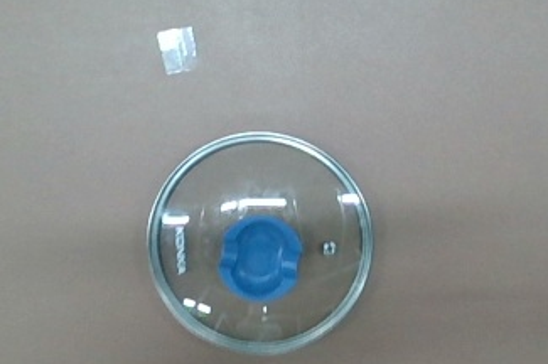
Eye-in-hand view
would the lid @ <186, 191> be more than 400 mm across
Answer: No.
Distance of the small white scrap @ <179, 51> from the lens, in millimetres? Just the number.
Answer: 465
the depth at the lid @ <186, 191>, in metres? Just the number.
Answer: 0.491
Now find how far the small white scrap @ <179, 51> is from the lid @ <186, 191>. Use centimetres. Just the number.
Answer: 10.0
